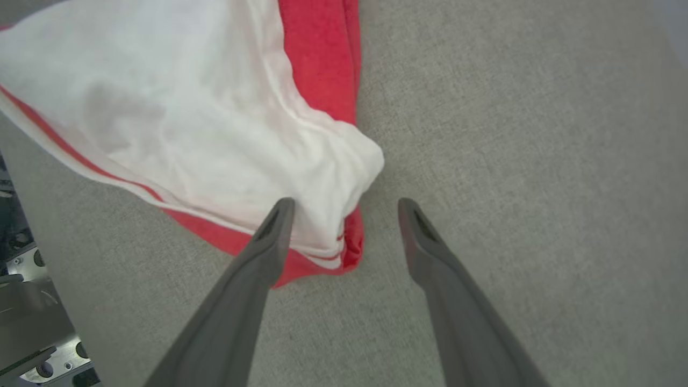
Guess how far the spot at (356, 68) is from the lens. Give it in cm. 14.8 centimeters
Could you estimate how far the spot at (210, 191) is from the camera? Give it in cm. 12.6 centimeters
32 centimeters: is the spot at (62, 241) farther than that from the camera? no
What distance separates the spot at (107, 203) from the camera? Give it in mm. 155 millimeters
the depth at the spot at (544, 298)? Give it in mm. 156 millimeters
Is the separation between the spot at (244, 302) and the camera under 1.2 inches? no
